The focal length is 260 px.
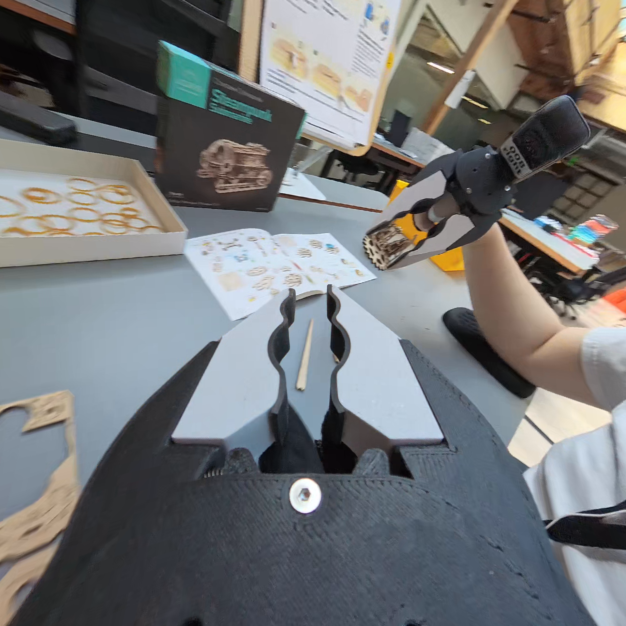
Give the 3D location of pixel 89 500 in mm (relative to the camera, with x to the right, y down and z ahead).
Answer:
(-46, 38, 53)

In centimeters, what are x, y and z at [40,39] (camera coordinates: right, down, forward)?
(-96.0, -96.2, 92.5)

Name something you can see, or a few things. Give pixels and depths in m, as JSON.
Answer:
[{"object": "thin wooden stick", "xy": [305, 355], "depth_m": 0.287}, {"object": "open instruction booklet", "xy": [277, 264], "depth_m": 0.364}, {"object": "kit box", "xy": [227, 152], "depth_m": 0.370}, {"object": "grey table", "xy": [101, 321], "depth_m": 0.223}, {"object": "gear", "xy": [386, 242], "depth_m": 0.295}]

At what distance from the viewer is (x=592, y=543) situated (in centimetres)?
21.1

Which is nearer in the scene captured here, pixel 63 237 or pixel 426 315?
pixel 63 237

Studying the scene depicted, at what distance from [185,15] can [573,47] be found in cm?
733.4

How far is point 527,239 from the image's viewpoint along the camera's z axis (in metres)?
1.526

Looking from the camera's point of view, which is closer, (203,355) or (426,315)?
(203,355)

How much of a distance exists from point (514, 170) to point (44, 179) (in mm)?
528

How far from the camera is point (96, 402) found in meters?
0.182

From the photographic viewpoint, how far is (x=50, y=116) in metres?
0.369

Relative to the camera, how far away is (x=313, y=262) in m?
0.431

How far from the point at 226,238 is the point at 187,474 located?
1.144 ft

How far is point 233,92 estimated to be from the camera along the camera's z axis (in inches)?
12.65

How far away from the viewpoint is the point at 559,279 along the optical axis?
8.474 feet

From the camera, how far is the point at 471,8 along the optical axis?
178.62 inches

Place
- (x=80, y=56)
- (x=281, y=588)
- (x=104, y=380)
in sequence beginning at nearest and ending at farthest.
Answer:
(x=281, y=588) → (x=104, y=380) → (x=80, y=56)

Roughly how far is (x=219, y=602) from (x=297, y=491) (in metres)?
0.018
